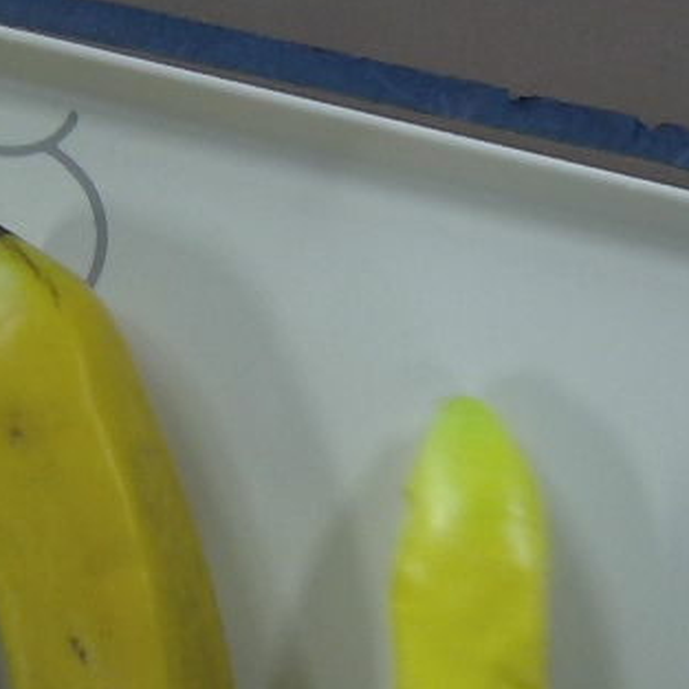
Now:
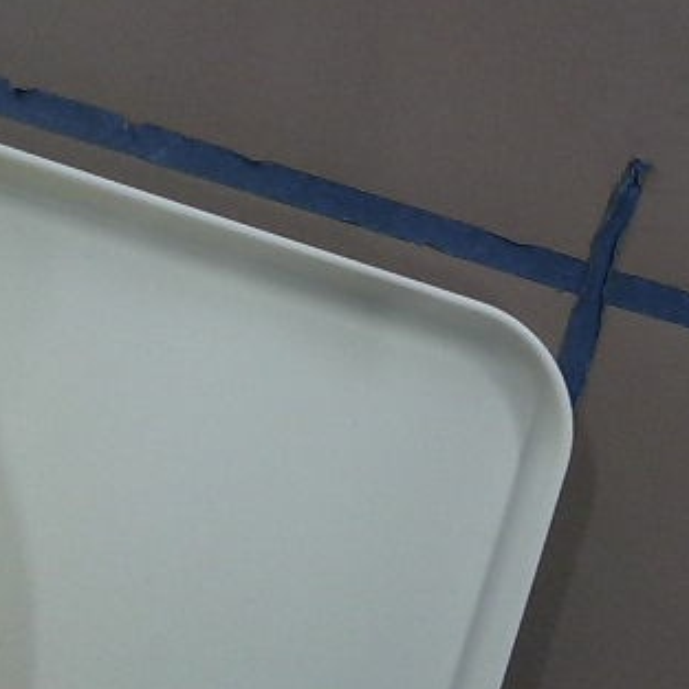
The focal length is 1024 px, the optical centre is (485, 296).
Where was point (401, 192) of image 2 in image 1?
out of view
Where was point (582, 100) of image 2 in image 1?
out of view
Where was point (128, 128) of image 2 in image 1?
[645, 131]
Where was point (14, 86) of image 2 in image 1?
[515, 95]
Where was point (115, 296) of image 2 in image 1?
[663, 323]
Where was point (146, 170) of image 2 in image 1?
[671, 176]
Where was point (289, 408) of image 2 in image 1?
out of view
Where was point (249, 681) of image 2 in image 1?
out of view
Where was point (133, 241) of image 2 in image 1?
[674, 258]
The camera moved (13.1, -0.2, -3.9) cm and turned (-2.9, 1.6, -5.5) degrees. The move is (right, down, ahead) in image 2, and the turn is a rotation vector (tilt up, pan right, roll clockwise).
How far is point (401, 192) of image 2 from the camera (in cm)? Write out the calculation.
Same point in image 1: out of view, so can't triangulate
Estimated depth ≈ 28.4 cm
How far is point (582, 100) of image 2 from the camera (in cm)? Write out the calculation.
Same point in image 1: out of view, so can't triangulate
Estimated depth ≈ 29.3 cm
